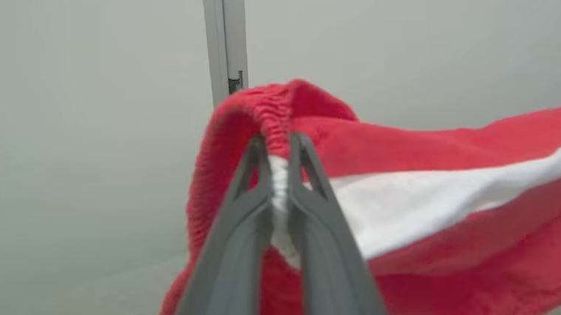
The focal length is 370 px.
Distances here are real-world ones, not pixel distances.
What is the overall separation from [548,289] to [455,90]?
2.374ft

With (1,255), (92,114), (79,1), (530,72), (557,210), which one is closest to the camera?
(557,210)

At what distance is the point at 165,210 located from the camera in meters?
0.715

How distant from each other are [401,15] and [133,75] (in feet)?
1.690

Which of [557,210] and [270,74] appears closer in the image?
[557,210]

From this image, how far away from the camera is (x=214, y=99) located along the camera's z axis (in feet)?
2.125

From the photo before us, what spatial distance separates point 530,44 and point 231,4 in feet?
2.414

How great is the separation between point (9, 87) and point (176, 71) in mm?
242

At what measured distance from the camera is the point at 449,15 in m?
0.733

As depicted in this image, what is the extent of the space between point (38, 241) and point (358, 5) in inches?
28.13

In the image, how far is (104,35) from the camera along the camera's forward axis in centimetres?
54.3

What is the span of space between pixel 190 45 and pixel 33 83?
23.9 cm

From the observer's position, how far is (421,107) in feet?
2.673

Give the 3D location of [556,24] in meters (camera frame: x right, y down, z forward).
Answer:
(0.681, -0.326, 0.845)

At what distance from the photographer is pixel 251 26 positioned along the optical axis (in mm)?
612

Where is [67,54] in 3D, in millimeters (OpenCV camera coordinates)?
(-322, -156, 539)

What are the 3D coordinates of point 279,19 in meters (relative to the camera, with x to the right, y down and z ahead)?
(-0.003, -0.243, 0.621)

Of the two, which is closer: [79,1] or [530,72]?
[79,1]

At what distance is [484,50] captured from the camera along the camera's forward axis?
803 millimetres

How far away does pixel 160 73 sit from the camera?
1.956 feet

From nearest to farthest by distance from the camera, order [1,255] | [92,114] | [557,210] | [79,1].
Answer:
[557,210], [79,1], [92,114], [1,255]

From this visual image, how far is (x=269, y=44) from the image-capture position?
635 mm

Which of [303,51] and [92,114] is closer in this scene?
[92,114]
